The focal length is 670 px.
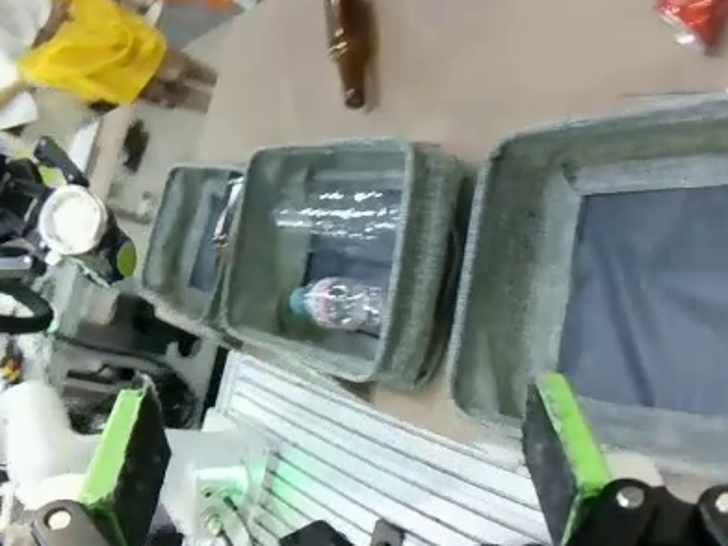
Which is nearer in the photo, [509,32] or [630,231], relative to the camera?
[630,231]

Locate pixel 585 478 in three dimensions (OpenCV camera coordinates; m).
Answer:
(0.039, 0.037, 0.112)

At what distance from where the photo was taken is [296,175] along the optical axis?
0.816 m

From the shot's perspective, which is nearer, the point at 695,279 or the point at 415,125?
the point at 695,279

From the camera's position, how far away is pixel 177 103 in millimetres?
2705

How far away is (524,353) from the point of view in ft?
1.750

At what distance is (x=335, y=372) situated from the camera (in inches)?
24.38

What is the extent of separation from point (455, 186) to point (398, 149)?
0.062 m

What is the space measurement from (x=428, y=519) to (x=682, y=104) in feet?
1.884

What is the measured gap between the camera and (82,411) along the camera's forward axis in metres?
2.354

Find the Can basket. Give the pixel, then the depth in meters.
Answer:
(511, 255), 0.538 meters

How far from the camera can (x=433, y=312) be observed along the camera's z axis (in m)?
0.601

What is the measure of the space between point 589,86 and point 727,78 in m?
0.133

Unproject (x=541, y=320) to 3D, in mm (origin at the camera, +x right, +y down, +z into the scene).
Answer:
(144, 39, 532)

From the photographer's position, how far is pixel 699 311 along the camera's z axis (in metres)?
0.430

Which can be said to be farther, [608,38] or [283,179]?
[283,179]

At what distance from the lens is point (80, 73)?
2.401 meters

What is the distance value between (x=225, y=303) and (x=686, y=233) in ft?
1.728
